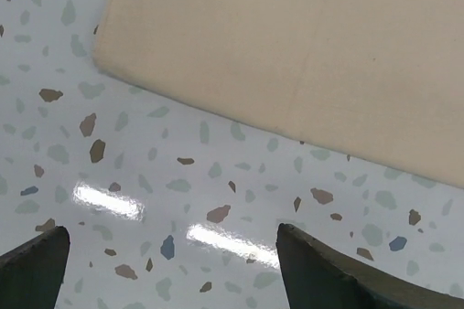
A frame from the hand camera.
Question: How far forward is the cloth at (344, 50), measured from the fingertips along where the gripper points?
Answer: 18.2 cm

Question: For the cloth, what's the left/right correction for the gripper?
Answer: right 13.2 cm

